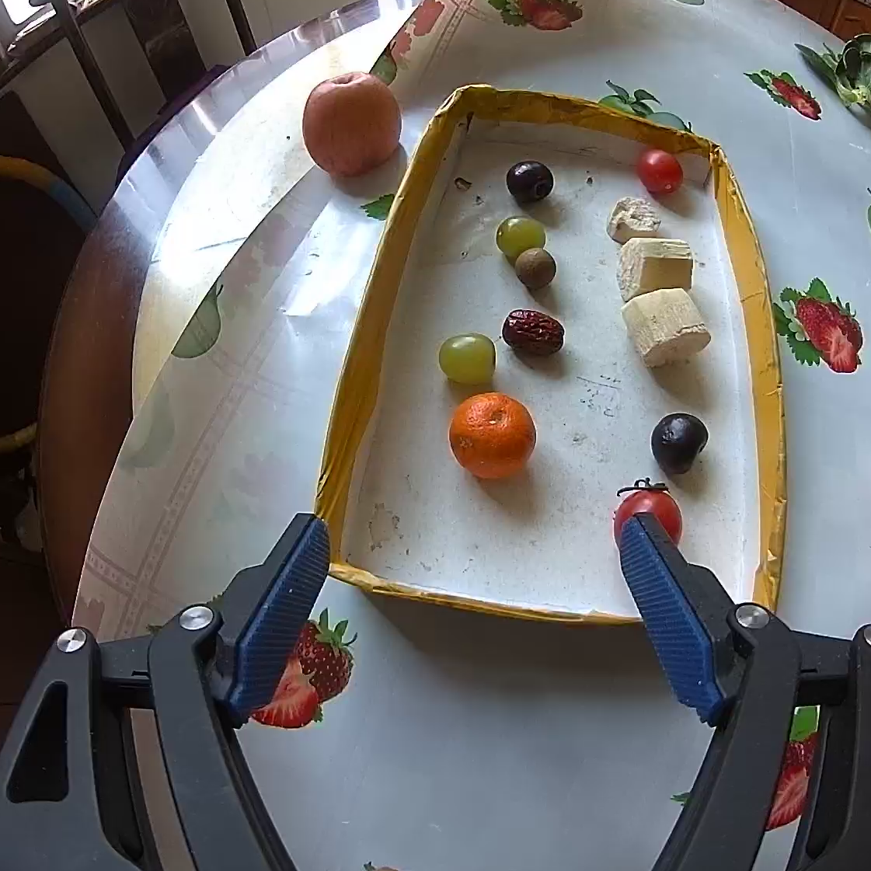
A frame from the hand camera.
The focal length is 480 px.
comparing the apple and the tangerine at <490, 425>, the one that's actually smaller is the tangerine.
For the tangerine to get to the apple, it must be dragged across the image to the left.
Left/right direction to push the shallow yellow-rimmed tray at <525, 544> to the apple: left.
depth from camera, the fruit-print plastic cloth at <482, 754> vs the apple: closer
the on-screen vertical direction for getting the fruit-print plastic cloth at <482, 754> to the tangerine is up
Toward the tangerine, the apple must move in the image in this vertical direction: down.
